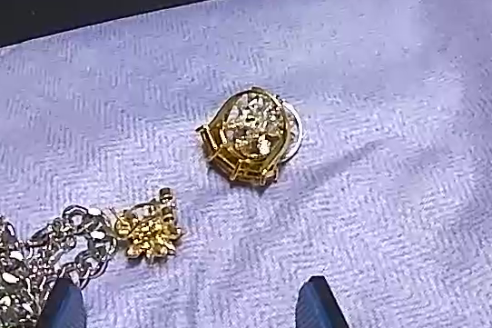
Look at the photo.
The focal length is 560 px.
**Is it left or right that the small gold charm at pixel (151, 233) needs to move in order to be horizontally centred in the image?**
right

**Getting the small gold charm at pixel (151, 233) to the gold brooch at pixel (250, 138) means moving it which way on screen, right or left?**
right

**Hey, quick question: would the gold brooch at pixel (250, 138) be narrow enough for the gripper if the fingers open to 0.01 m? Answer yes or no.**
No

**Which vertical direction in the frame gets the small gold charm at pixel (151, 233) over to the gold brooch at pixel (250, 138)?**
up

